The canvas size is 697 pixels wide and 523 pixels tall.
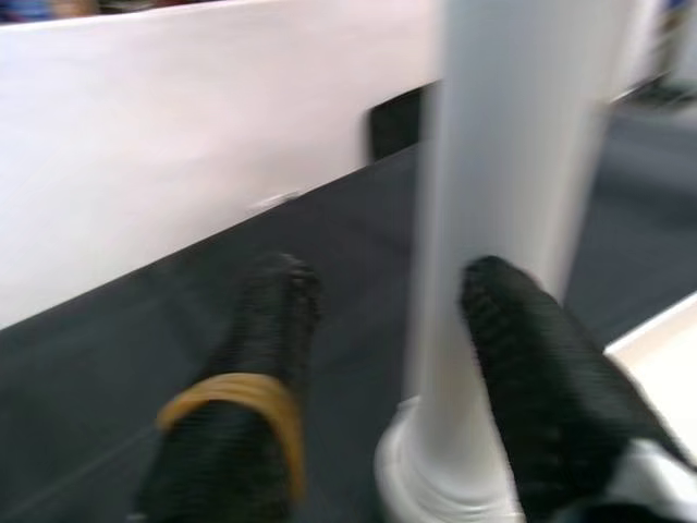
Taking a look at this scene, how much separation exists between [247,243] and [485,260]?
0.342m

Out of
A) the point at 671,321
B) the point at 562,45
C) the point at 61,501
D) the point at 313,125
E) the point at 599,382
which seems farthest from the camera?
the point at 313,125

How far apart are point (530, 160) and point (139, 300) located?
1.102ft

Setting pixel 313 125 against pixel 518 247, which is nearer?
pixel 518 247

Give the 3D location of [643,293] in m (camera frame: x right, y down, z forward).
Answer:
(0.209, 0.030, 0.321)

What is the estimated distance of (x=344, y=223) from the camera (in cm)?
43.5

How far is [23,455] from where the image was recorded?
9.46 inches

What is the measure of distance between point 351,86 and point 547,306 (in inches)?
33.64

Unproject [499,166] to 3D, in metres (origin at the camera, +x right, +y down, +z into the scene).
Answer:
(0.031, -0.018, 0.095)

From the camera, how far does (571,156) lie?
96mm

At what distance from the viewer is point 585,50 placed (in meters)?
0.083

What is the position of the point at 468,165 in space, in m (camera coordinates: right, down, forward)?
(0.025, -0.019, 0.098)

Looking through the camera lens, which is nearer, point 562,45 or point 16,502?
point 562,45

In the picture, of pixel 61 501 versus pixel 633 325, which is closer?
pixel 61 501

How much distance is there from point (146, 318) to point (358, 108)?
2.234 ft

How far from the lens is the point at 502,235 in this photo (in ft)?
0.330

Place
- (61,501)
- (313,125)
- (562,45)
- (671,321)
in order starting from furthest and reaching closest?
(313,125), (671,321), (61,501), (562,45)

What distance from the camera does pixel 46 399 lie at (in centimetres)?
27.1

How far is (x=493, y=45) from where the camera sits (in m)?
0.084

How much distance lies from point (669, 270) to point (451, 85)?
1.104 feet

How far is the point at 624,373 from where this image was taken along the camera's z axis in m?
0.064

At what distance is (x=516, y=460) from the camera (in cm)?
6.8

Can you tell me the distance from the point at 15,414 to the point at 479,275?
0.992 feet
